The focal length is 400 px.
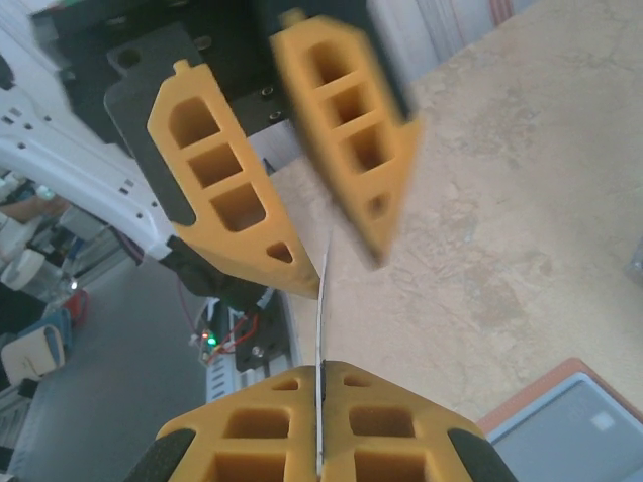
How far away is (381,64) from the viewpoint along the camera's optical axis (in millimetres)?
102

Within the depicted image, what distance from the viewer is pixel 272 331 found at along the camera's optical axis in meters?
0.457

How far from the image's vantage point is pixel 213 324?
1.738 feet

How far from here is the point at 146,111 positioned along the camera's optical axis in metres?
0.096

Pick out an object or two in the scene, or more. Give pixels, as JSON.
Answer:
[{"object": "card", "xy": [319, 349]}]

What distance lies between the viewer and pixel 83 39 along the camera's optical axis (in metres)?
0.098

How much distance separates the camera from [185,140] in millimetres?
101

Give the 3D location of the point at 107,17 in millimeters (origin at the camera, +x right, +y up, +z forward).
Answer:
(-53, 55, 97)

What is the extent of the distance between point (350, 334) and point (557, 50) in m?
0.448

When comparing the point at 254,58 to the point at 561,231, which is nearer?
the point at 254,58

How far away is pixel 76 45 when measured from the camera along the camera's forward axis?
0.099m

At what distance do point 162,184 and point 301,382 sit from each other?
0.057 metres

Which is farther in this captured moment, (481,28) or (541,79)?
(481,28)

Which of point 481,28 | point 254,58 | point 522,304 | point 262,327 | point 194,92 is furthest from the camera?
point 481,28

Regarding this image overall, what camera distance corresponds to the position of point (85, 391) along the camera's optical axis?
60.0 cm

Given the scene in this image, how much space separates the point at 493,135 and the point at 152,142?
46.4 centimetres

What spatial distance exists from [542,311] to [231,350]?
337 millimetres

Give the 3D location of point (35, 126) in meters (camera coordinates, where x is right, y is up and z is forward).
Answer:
(-0.253, 0.101, 0.347)
